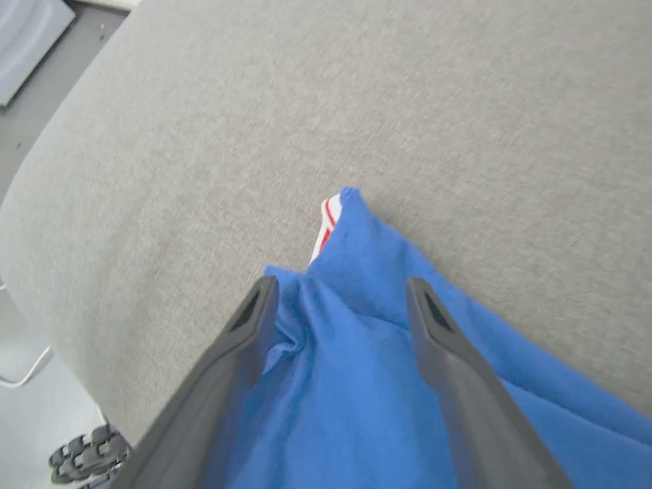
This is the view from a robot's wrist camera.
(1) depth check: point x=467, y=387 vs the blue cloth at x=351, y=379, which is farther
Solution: the blue cloth at x=351, y=379
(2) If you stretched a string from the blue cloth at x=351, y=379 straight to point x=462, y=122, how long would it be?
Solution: around 0.167m
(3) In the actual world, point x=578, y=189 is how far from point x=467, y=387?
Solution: around 0.161m
